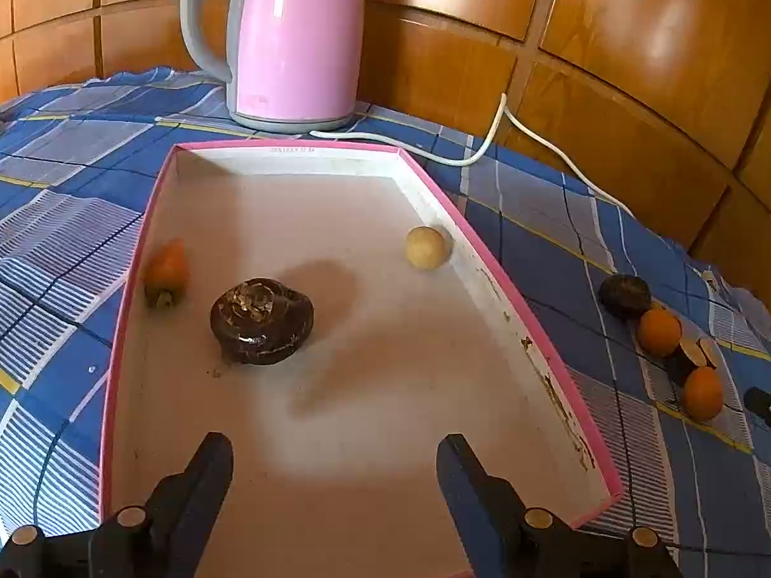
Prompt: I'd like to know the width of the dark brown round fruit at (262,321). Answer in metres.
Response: ~0.044 m

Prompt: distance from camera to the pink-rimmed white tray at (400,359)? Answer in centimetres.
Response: ~18.3 cm

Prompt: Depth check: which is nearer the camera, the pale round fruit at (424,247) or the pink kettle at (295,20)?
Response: The pale round fruit

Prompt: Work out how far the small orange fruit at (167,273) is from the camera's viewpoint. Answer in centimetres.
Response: ~17.5 cm

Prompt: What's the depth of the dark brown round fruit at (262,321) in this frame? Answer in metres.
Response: ~0.156 m

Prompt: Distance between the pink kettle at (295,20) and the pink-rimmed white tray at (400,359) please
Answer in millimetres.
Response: ~326 mm

